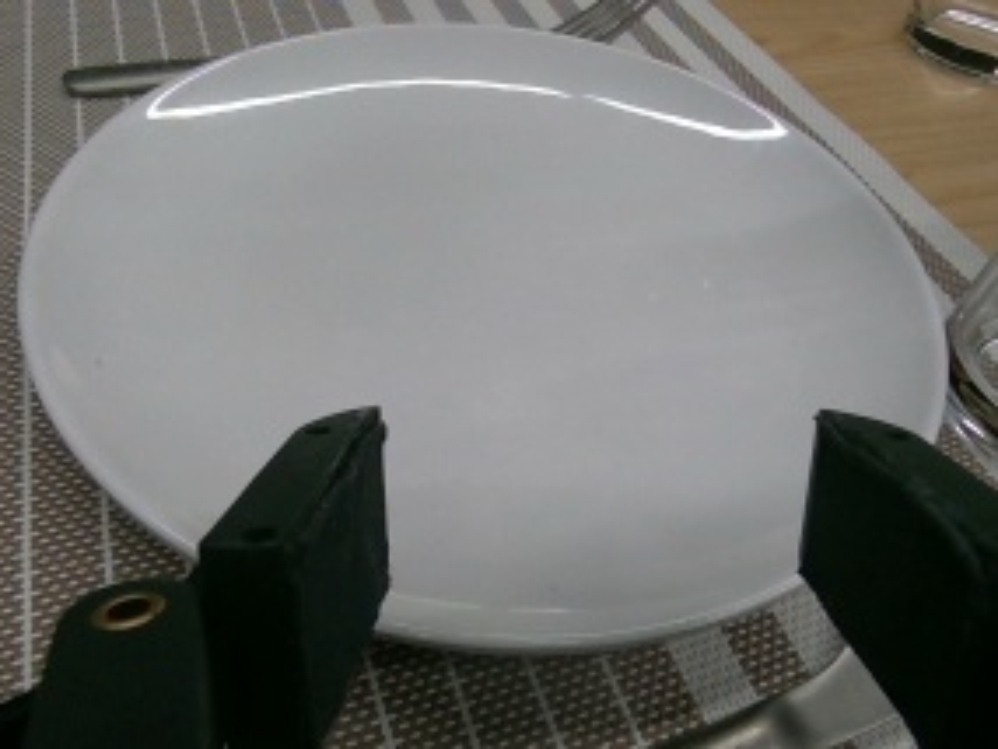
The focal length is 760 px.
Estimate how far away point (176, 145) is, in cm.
18.8
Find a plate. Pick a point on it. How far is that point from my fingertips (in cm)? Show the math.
Where the fingertips would meet: pixel (594, 466), depth ≈ 11.2 cm
Plate: pixel (481, 316), depth ≈ 17.6 cm
Forward = object depth - fingertip depth = 17.6 - 11.2 = 6.4 cm
Right of the fingertips ≈ -2.0 cm
Down from the fingertips ≈ -3.1 cm
Distance = √(forward² + right² + down²) = √(6.4² + (-2.0)² + (-3.1)²) = 7.4 cm
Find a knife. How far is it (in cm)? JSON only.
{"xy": [758, 736], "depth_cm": 12.2}
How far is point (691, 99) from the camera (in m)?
0.229
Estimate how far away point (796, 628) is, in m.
0.141
